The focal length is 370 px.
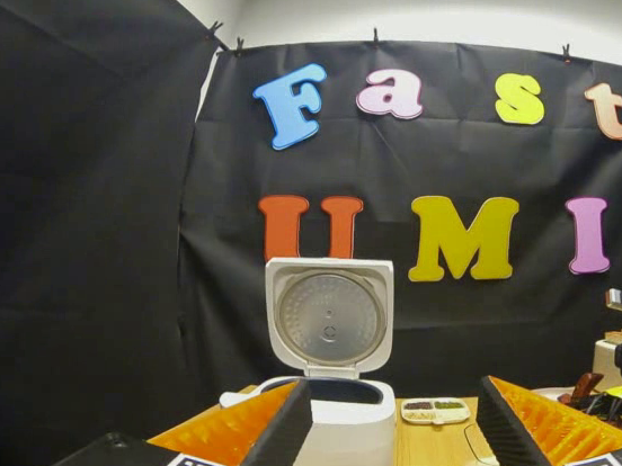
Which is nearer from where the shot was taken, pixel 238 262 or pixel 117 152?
pixel 117 152

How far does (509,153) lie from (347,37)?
81.1 cm

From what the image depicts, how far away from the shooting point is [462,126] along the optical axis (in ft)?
3.292

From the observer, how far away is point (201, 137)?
1.164 m

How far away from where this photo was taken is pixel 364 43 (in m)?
1.147

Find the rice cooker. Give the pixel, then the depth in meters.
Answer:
[338,430], 0.338 meters

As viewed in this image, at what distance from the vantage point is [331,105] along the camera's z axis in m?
1.129

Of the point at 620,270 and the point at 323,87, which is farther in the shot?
the point at 323,87

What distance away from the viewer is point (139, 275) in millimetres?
948

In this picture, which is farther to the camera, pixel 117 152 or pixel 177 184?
pixel 177 184

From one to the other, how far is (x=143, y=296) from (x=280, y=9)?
1831mm

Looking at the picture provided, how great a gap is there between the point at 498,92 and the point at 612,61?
603 mm

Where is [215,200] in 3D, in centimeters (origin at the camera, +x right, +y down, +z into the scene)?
(-30.9, -11.2, 112.4)

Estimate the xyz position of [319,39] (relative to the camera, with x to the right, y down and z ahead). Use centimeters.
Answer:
(-1.7, -86.7, 125.3)

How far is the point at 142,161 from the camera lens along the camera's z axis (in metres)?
0.961

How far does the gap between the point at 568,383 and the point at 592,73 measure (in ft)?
4.150

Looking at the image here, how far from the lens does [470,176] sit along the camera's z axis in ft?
3.210

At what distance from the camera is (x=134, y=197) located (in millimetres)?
940
